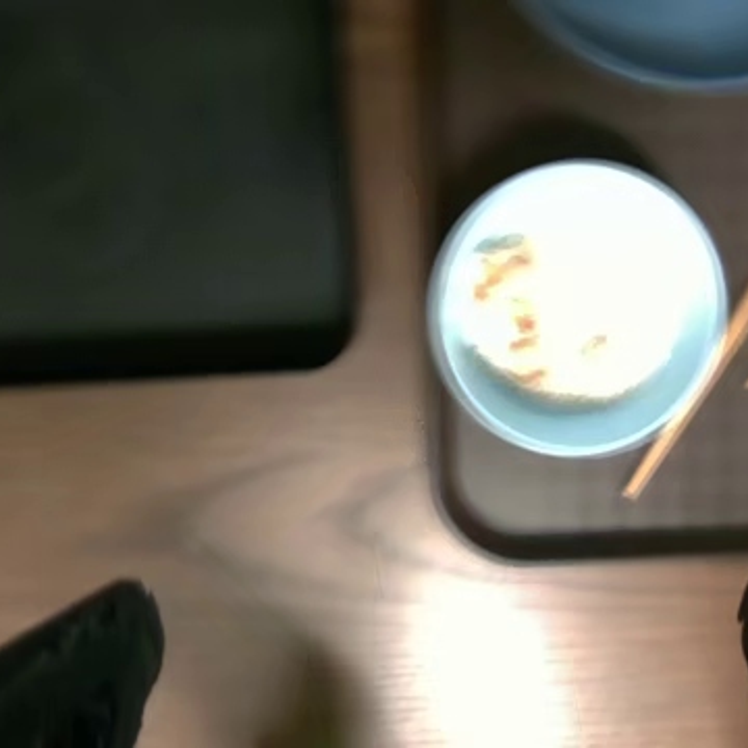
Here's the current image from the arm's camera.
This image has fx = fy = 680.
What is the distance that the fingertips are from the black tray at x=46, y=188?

0.302 m from the fingertips.

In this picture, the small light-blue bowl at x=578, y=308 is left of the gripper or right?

That's right.

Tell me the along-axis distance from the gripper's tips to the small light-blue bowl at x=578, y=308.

That'd be 0.221 m.

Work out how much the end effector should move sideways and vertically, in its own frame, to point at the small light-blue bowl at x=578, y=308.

You'd move 0.061 m to the right and 0.036 m down.

